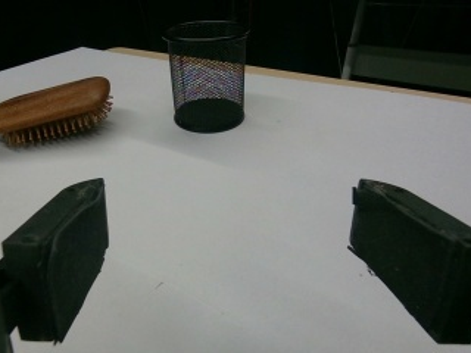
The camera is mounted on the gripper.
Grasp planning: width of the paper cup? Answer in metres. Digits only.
No paper cup in this image
Is a pen cup visible? Write 1 for yes and 0 for no.
1
